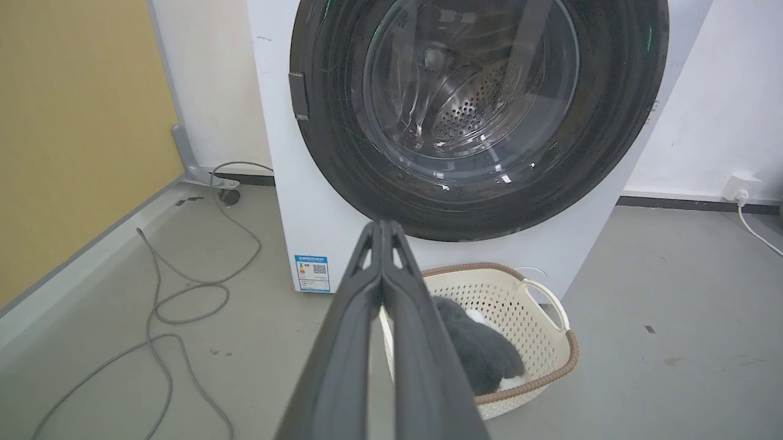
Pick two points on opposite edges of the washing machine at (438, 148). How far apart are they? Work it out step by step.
True span ≈ 59.4 cm
Edge pixels: (270, 148), (642, 148)
Span in pixels = 642 - 270 = 372 px
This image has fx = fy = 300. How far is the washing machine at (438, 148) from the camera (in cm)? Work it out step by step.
Distance from the camera = focal length * true span / span in pixels = 300 * 59.4 / 372 = 47.9 cm
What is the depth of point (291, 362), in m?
0.581
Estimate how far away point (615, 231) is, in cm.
96.4
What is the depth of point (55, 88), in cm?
61.5
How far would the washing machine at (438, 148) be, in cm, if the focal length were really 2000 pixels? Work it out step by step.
Distance from the camera = focal length * true span / span in pixels = 2000 * 59.4 / 372 = 319.4 cm
